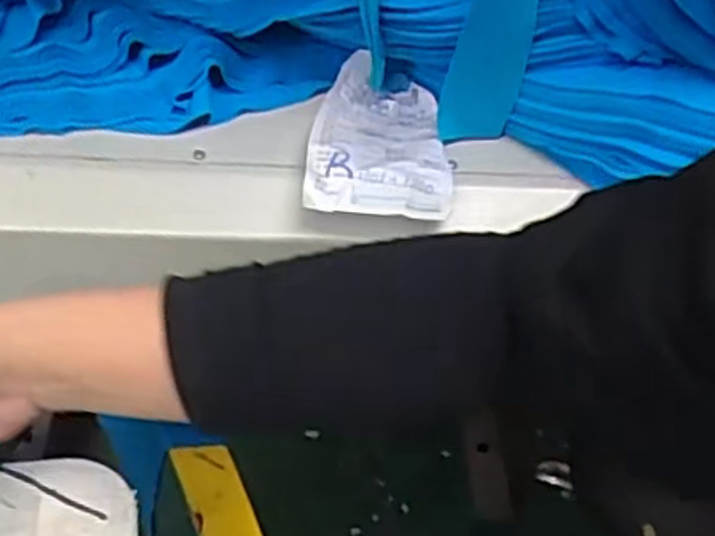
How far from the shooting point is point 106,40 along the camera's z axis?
20.84 inches

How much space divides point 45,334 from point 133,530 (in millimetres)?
132

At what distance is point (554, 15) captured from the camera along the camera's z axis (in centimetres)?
49.0

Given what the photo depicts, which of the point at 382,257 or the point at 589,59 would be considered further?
the point at 589,59

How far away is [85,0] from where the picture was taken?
534mm

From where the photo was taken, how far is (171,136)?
519 mm

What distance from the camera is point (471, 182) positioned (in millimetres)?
517

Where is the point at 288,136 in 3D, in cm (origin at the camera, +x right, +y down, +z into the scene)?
(-3.9, -7.4, 53.1)

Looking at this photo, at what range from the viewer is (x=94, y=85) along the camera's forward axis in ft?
1.727

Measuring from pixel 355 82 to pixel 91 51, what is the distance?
0.148 m

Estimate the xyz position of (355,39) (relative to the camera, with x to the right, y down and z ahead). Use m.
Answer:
(-0.001, -0.129, 0.532)

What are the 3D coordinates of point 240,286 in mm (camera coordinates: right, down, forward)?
(-55, 9, 445)

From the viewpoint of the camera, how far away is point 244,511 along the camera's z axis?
2.189 ft

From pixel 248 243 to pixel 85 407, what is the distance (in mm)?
123

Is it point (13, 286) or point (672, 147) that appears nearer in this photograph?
point (672, 147)

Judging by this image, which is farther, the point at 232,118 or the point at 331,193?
the point at 232,118

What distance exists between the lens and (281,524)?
1.425 m

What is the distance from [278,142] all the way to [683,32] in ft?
0.720

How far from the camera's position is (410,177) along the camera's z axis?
0.492 meters

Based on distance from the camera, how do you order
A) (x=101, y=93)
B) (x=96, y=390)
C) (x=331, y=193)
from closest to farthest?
(x=96, y=390), (x=331, y=193), (x=101, y=93)

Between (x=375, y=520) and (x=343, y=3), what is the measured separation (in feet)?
3.521

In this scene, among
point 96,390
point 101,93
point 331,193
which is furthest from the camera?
point 101,93

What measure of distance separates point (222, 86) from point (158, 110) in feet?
0.140
